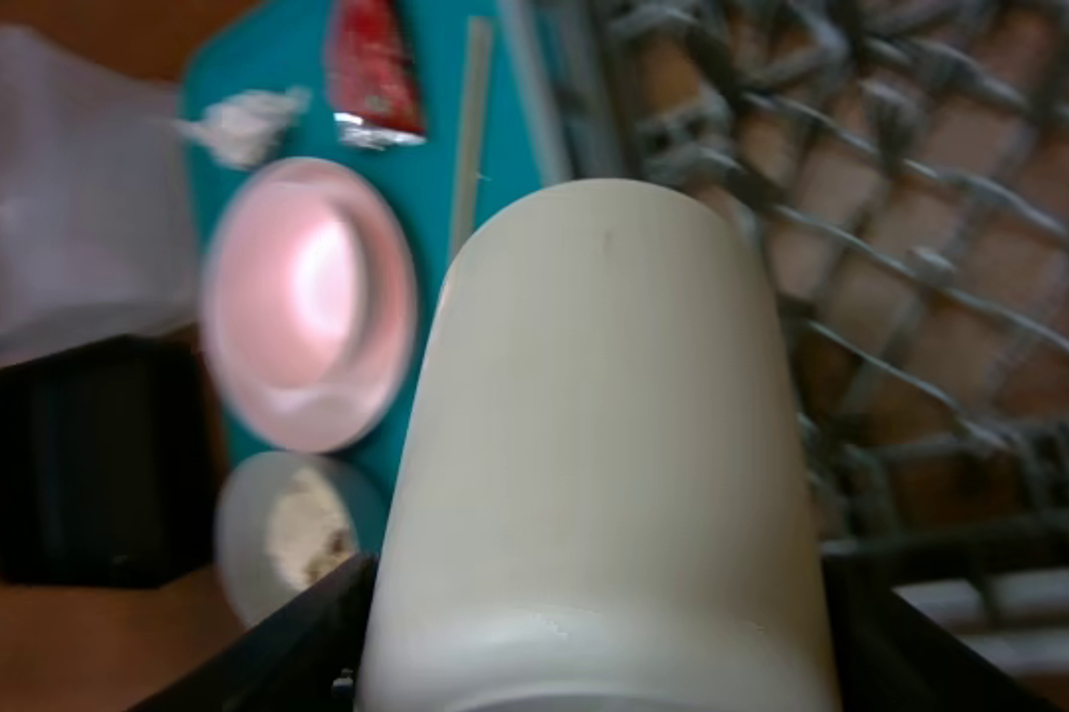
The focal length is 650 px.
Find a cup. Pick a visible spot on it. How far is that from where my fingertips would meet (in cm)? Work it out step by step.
Where the fingertips would meet: at (595, 591), depth: about 9.5 cm
Cup: at (603, 397), depth: about 8.5 cm
Forward = object depth - fingertip depth = 8.5 - 9.5 = -1.0 cm
Right of the fingertips: about 0.1 cm
Down from the fingertips: about -2.9 cm
Straight-line distance = sqrt(forward^2 + right^2 + down^2) = sqrt((-1.0)^2 + 0.1^2 + (-2.9)^2) = 3.1 cm
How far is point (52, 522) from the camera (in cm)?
58.9
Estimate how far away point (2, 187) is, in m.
0.591
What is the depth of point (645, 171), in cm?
30.5
